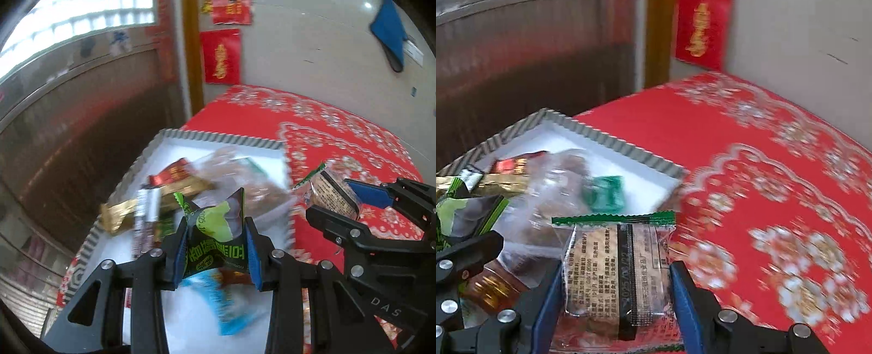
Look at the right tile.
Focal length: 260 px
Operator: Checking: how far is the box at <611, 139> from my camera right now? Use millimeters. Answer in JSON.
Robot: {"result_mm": 291}
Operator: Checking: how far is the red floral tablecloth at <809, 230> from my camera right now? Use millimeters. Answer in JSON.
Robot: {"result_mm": 264}
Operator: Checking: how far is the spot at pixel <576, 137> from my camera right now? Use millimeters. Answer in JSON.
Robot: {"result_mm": 321}
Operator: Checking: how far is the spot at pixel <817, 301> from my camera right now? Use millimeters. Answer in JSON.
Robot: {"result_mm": 197}
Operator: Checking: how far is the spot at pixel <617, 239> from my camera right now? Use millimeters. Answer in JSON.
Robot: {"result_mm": 117}
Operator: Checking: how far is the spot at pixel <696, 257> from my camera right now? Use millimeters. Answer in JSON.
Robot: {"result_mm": 226}
